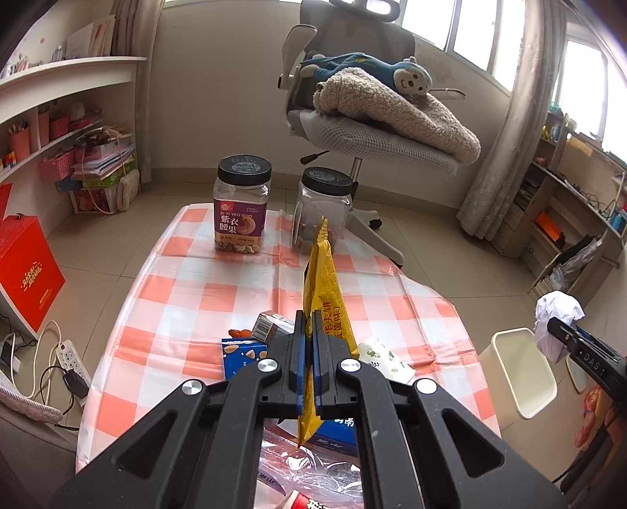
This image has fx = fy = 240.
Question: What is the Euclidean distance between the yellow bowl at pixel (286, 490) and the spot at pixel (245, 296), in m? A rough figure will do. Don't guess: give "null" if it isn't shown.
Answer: null

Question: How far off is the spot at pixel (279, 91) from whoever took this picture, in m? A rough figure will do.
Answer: Around 0.98 metres

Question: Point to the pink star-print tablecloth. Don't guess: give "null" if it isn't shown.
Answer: null

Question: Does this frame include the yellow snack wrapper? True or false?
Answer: True

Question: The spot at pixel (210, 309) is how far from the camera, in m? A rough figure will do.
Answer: Around 0.35 metres

